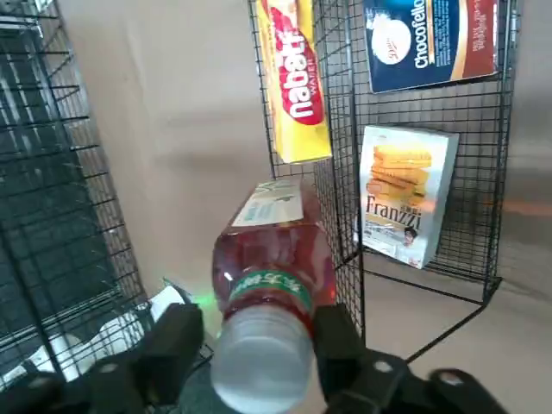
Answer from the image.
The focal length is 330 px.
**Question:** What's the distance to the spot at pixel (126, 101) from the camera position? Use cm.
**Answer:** 91.4 centimeters.

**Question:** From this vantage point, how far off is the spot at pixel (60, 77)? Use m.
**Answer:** Close to 1.236 meters.

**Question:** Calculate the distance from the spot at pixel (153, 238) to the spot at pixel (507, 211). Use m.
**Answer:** ~0.990 meters

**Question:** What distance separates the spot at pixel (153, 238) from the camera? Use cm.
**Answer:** 109.0 centimeters.

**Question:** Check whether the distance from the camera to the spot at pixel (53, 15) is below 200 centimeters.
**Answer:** yes

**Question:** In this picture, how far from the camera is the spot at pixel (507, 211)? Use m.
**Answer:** 0.356 meters.

